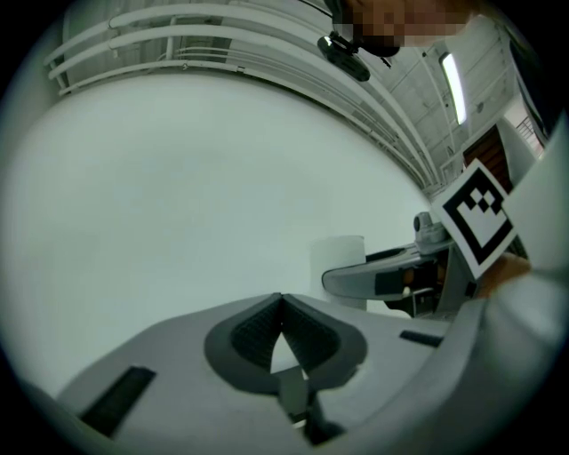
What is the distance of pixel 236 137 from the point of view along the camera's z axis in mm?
315

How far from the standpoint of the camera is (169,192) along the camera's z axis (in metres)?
0.186

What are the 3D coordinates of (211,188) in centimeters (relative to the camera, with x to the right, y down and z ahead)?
(-13.3, -6.9, 22.3)

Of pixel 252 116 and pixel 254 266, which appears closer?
pixel 254 266

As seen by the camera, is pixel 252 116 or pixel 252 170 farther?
pixel 252 116

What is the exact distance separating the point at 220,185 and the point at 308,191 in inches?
8.06

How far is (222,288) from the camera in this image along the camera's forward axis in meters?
0.166

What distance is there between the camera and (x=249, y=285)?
0.183m

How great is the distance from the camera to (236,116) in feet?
1.196

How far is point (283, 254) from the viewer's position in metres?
0.227

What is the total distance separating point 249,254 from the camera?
0.667 ft

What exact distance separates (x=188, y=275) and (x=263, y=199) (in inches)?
7.25

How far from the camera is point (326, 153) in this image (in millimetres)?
491

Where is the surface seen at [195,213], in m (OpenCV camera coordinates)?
(-0.144, -0.021, 0.193)

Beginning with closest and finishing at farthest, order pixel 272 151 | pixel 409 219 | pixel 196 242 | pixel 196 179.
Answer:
1. pixel 196 242
2. pixel 196 179
3. pixel 272 151
4. pixel 409 219

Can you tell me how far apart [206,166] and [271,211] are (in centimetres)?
16.4

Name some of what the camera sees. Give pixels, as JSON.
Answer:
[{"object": "roll", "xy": [337, 256]}]

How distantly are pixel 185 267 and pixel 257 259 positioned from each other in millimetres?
106
